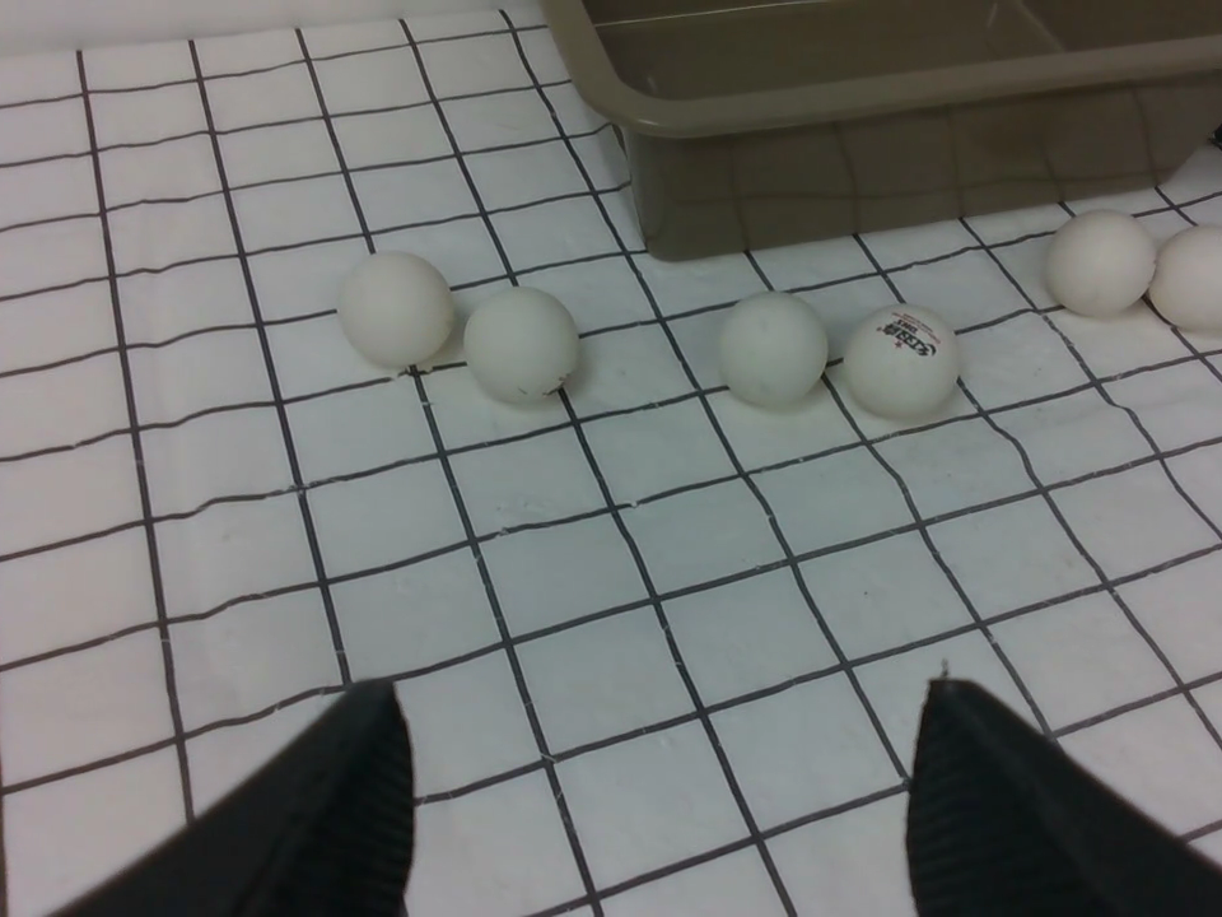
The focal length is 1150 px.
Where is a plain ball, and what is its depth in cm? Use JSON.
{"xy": [1101, 250], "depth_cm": 44.6}
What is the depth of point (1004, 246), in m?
0.489
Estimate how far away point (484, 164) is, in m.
0.498
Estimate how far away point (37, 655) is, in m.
0.341
